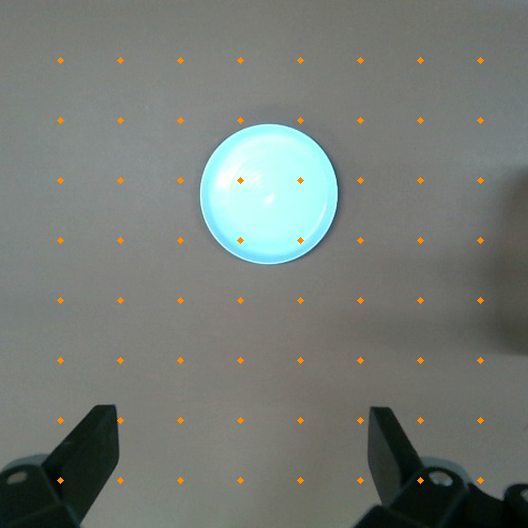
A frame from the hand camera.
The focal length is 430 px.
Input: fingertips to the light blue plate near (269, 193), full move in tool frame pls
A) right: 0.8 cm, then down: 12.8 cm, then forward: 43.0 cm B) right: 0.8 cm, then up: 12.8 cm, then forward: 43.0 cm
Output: B
